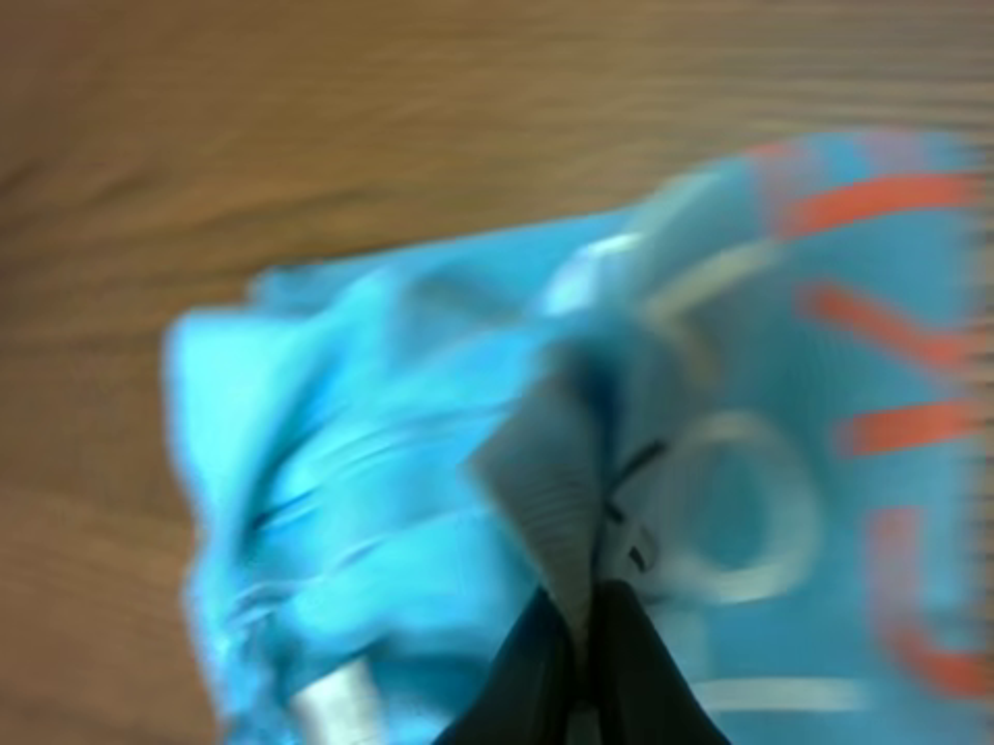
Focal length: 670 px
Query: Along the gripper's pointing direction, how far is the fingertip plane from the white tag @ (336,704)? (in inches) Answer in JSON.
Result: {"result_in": 1.8}
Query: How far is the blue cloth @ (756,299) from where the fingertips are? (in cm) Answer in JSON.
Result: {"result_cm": 10.1}
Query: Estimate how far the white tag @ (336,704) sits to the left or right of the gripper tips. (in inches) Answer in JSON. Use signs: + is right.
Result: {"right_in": -2.4}
